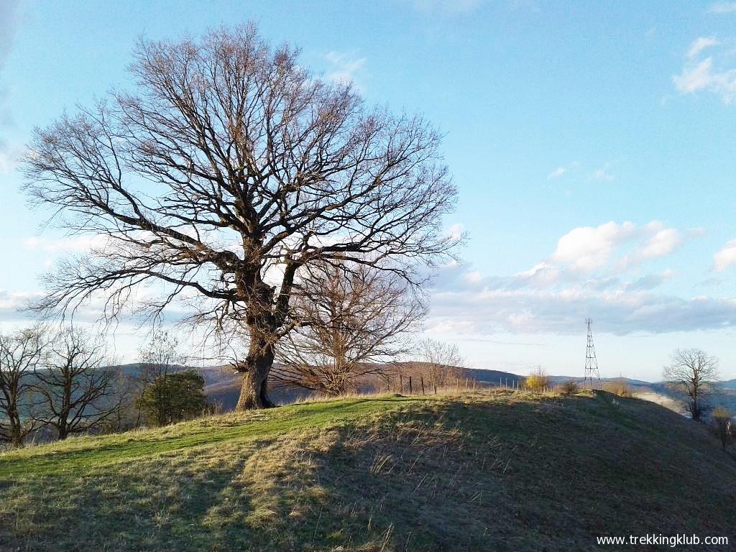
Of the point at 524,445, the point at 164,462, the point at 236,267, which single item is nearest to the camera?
the point at 164,462

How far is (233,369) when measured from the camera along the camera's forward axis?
63.4 ft

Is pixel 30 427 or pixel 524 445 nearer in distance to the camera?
pixel 524 445

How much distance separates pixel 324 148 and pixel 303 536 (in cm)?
1359

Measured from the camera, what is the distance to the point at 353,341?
23.7 metres

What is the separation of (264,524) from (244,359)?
472 inches

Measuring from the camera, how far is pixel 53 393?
122 feet

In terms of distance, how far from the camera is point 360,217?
19.2 metres

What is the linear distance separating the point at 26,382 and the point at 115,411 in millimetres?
6227

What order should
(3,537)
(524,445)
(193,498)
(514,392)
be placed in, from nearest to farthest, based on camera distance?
(3,537)
(193,498)
(524,445)
(514,392)

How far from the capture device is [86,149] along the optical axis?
56.5 feet

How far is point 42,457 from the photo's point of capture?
11297mm

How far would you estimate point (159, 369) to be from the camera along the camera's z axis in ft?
153

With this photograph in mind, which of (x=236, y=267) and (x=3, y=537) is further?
(x=236, y=267)

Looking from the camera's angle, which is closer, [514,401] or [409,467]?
[409,467]

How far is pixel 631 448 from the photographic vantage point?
54.5 ft

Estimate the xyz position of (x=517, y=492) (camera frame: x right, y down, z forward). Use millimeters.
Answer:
(2931, 4238, 10914)

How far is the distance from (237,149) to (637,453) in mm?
15510

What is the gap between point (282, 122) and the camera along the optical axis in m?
18.5

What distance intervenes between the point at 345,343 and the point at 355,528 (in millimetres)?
18160

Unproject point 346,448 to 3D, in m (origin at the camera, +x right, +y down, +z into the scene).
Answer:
(-0.44, 3.50, 11.30)

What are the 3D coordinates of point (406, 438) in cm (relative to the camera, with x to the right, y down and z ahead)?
(87, 368, 1260)

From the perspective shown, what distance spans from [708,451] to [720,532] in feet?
43.2
